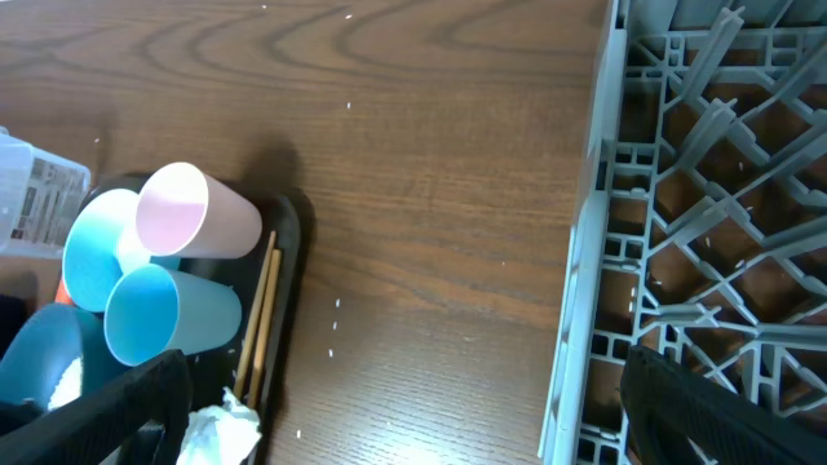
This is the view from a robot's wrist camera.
If the camera image were accidentally flipped horizontally once, which side of the gripper would the light-blue cup @ column 199, row 324 be on, left or right?
Answer: Right
In top-left-origin pixel coordinates, would checking whether the y of the light-blue cup @ column 199, row 324 exceeds the y of the pink cup @ column 197, row 220 return true?
Answer: Yes
If this picture were rotated 90 degrees counterclockwise, which of the light-blue cup @ column 199, row 324 or the pink cup @ column 197, row 220 would be further left?
Answer: The pink cup
